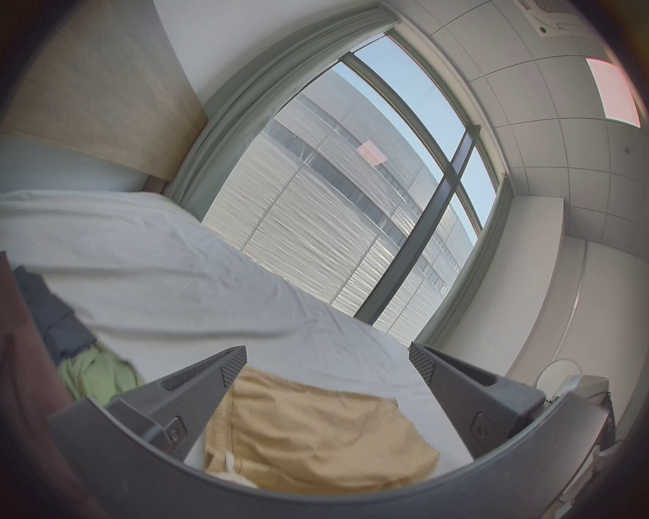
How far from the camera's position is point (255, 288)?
1.953 feet

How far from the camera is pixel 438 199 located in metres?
1.366

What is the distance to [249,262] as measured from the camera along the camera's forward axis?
2.701ft

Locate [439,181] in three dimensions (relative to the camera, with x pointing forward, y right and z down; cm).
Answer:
(143.7, 113.8, -77.1)

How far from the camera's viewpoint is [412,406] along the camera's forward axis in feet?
1.418

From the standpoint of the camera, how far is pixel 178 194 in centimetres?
70.8

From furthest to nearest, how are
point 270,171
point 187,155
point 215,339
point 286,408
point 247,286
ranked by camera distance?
point 270,171, point 187,155, point 247,286, point 215,339, point 286,408

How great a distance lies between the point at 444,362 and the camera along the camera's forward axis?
62 mm

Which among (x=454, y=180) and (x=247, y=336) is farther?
(x=454, y=180)

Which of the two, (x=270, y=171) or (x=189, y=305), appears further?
(x=270, y=171)

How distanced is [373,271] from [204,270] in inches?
47.51

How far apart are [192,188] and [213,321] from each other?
0.793 metres

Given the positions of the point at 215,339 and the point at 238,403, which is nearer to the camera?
the point at 238,403

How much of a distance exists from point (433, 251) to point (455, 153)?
1.151m

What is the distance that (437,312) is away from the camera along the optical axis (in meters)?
1.535

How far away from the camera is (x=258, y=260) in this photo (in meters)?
1.061

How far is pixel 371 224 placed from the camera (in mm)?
1285

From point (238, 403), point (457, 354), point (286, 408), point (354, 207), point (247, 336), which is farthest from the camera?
point (457, 354)

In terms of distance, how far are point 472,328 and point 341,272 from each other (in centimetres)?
160.3

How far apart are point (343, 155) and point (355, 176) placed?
0.173 meters

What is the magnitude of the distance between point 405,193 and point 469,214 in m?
0.978

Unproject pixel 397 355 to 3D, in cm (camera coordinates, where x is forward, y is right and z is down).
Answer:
(92.0, 43.8, 57.1)

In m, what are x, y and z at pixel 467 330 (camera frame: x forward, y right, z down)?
(1.482, 1.552, 0.768)
